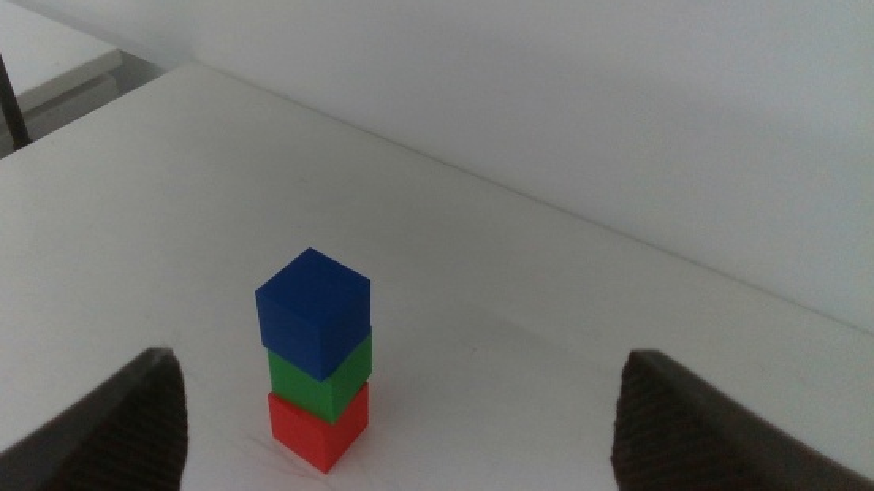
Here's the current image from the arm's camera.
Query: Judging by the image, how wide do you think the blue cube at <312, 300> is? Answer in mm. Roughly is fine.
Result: 72 millimeters
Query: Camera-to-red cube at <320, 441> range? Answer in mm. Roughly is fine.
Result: 478 millimeters
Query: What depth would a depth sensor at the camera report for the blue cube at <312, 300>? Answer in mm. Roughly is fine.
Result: 419 millimeters
